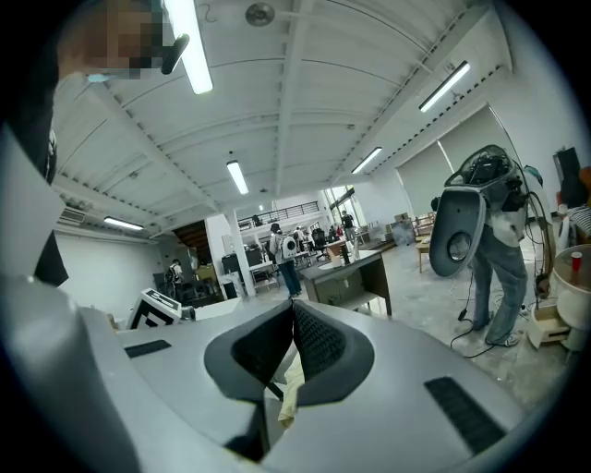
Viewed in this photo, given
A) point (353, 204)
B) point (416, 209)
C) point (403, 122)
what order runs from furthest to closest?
point (353, 204), point (416, 209), point (403, 122)

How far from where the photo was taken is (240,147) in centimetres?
203.1

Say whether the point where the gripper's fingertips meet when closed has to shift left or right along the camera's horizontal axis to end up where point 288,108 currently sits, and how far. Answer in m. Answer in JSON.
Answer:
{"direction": "left", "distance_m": 0.091}

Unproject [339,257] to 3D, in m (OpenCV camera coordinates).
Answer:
(0.384, 0.200, 1.211)

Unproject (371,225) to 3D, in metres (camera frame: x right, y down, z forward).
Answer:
(2.678, -0.322, 4.616)

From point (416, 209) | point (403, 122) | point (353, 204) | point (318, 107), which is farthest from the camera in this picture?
point (353, 204)

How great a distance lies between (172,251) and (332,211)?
6.112 m

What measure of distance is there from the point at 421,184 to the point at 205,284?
268.63 inches

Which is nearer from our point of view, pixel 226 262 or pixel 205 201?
pixel 205 201

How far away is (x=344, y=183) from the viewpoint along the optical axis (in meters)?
4.322

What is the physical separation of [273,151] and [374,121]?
2.051 m

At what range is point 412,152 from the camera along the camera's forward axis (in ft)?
9.474

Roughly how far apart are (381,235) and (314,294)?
13.839 feet

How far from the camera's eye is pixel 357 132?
7.674 ft

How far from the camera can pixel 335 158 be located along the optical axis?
320.1 centimetres

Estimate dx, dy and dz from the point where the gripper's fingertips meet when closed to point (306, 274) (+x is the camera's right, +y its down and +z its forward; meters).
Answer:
(0.101, 0.333, 1.212)

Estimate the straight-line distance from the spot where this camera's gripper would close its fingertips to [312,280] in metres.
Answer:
1.085

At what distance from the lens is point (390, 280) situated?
202.8 centimetres

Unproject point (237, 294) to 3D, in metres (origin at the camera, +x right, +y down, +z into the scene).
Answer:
(-1.508, 1.527, 3.281)

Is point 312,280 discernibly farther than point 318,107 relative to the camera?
No

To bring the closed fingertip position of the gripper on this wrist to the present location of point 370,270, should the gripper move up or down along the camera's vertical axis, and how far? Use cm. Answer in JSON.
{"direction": "down", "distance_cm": 34.8}

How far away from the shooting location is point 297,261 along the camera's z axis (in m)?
4.022

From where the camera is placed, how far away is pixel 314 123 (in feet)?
6.345

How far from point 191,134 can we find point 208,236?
3134mm

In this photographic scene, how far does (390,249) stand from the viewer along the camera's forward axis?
3.863 m

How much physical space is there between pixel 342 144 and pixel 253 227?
349.9cm

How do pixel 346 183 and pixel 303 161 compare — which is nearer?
pixel 303 161
